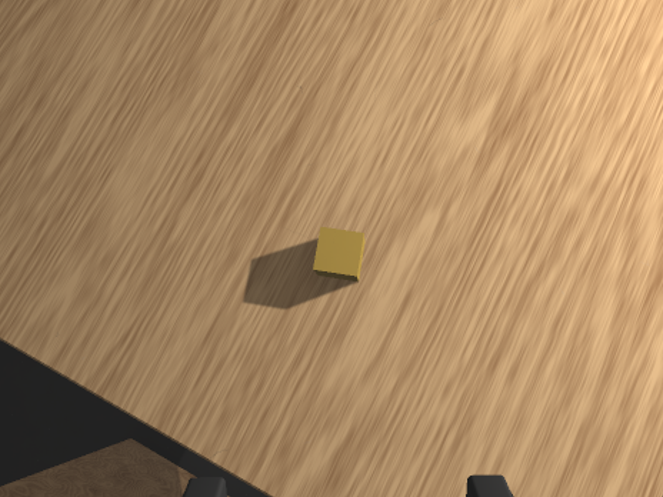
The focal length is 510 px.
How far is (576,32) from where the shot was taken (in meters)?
0.376

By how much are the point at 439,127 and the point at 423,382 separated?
17.9 cm

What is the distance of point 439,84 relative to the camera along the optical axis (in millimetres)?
377

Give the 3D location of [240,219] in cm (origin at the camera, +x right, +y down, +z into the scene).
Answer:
(-6.6, -2.1, 37.1)

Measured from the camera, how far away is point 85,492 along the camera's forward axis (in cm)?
92.4

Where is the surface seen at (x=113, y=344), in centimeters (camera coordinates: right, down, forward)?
(-15.5, 6.8, 36.2)

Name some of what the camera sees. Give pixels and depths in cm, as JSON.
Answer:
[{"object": "block", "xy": [339, 253], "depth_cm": 33.1}]

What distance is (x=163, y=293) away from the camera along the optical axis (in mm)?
366

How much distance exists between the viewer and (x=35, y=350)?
367 mm

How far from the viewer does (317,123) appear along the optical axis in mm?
380

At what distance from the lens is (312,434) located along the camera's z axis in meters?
0.339

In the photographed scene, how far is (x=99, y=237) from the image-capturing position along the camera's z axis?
1.242 feet
